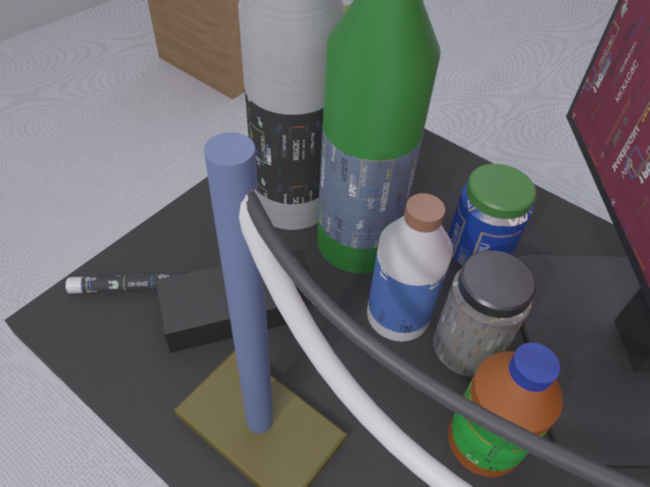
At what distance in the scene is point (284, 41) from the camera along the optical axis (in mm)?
454

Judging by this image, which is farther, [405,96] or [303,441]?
[303,441]

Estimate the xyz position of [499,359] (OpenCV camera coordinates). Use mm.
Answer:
(125, 84, 413)

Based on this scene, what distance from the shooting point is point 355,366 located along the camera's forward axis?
52.5 cm

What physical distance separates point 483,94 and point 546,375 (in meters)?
2.149

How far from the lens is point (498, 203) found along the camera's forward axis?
20.83 inches

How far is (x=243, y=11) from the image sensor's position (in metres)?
0.461

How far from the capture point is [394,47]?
40.6cm

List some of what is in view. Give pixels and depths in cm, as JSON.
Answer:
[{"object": "bottle", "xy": [512, 399], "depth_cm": 39.1}, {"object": "jar", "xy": [491, 211], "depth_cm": 53.1}]

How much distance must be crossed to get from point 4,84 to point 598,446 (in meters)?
2.455

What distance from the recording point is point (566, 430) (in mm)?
483

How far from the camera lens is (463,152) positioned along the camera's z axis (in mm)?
721

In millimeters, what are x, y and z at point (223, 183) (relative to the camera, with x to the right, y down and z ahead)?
(-44, -26, 250)

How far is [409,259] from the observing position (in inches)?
18.08

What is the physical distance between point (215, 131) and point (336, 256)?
1659mm

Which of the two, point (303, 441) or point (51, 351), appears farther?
point (51, 351)

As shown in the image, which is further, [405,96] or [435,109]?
[435,109]

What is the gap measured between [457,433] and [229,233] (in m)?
0.287
